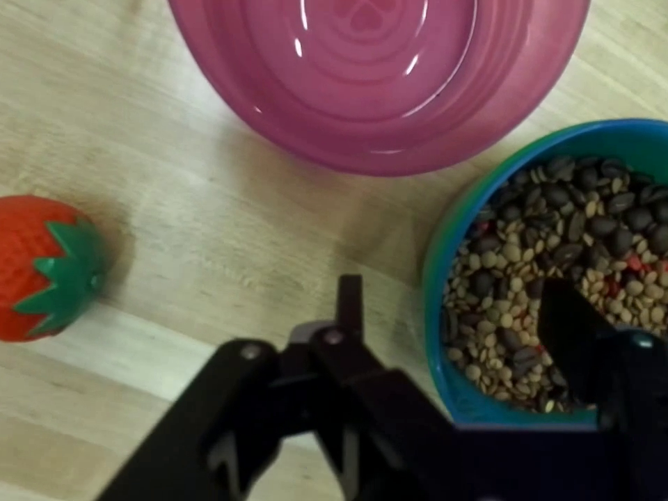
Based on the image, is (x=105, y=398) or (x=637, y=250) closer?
(x=637, y=250)

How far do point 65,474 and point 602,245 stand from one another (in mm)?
216

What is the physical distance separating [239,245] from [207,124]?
44 millimetres

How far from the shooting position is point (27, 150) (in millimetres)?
180

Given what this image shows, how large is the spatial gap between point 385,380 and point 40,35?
6.40 inches

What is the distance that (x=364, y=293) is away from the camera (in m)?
0.199

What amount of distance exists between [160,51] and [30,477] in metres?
0.164

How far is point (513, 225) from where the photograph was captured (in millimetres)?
173

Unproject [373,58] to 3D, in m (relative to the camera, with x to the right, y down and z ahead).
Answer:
(0.014, -0.069, 0.181)

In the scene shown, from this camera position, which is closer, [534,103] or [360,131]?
[534,103]

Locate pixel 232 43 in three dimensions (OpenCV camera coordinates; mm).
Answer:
(-30, -63, 156)

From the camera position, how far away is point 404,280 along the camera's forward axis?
7.87 inches

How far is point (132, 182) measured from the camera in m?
0.185

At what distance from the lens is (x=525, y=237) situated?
6.78 inches

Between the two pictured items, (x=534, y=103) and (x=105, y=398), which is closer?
(x=534, y=103)

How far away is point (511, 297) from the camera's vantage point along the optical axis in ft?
0.582

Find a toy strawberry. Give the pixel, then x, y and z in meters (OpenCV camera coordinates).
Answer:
(15, 268), at (-0.087, 0.005, 0.146)

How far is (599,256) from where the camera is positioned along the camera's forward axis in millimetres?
173
